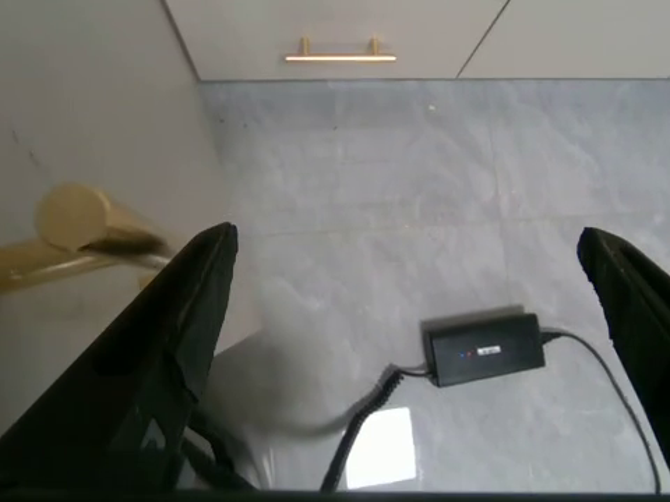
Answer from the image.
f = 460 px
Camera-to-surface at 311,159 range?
about 830 mm
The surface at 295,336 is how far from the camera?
about 795 mm
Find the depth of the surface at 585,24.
about 658 mm
